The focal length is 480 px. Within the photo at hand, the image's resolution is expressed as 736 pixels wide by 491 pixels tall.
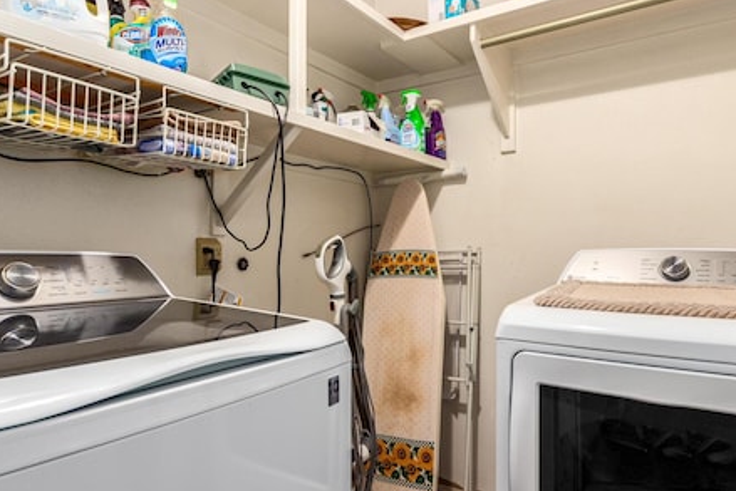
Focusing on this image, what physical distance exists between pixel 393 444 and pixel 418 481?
0.58 ft

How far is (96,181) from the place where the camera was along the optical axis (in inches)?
54.0

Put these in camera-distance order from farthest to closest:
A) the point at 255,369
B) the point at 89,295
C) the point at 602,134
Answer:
the point at 602,134, the point at 89,295, the point at 255,369

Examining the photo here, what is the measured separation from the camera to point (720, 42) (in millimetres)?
1771

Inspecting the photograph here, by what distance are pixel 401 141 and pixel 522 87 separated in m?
0.60

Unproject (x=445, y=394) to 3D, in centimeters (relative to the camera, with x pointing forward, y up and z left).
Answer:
(230, -72, -37)

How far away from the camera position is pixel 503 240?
2.21 metres

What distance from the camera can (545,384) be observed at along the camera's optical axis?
1.08 meters

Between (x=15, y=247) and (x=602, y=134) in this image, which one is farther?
(x=602, y=134)

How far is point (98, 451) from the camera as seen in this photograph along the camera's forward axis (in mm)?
559

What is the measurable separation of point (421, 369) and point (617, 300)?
43.4 inches

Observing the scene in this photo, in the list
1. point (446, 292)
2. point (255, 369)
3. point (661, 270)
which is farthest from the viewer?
point (446, 292)

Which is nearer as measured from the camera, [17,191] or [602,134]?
[17,191]

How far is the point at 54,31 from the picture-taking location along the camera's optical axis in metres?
0.92

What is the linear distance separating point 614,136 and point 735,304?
1095 mm

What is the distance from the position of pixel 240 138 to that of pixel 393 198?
117cm

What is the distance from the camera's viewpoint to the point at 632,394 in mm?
982

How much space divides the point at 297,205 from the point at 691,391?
1532mm

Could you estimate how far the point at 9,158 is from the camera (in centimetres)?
119

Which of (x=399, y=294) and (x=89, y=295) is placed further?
(x=399, y=294)

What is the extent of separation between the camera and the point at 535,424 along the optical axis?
109 centimetres

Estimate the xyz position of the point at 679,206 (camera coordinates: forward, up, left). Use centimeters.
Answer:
(183, 14, -117)

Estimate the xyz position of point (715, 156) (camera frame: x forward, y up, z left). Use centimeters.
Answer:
(177, 32, -126)
